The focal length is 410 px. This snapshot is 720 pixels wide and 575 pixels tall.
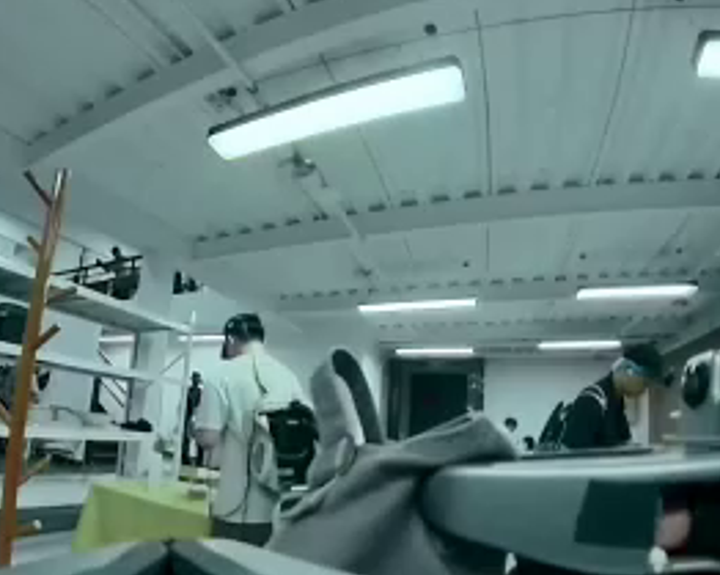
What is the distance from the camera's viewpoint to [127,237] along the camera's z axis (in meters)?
2.941

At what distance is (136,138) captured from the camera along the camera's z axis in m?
2.212

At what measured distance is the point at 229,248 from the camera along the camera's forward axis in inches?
140.86

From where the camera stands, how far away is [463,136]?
259.3 centimetres

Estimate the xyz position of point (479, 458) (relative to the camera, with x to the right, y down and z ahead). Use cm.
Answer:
(4.4, 5.6, 14.7)

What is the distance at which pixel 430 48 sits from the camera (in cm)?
192.6

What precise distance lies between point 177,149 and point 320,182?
2.965ft

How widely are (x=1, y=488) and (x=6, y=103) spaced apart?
86.79 inches

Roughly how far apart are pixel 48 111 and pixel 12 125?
298 mm

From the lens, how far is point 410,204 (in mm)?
3343

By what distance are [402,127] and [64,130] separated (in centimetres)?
193.0

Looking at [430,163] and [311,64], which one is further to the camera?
[430,163]

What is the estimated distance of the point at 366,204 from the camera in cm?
332.2

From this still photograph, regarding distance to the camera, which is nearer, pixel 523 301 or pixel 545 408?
pixel 523 301

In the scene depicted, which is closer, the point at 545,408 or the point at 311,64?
the point at 311,64

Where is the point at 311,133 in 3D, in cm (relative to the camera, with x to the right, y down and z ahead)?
(-18.1, -68.6, 187.9)

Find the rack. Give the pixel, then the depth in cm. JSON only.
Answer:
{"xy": [28, 359], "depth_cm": 58.5}

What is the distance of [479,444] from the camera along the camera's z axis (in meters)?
0.148
